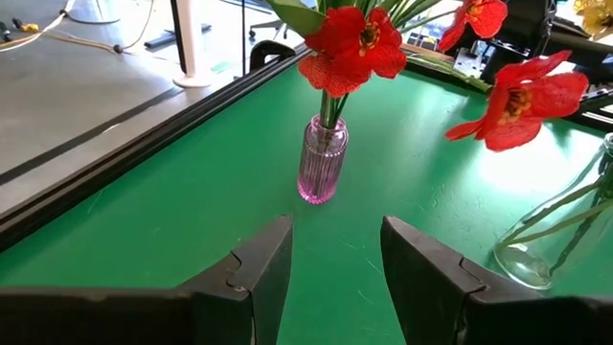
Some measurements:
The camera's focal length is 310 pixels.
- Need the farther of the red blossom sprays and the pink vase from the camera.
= pink vase
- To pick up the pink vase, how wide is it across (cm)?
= 4.2
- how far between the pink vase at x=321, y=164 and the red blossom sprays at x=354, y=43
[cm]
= 18.2
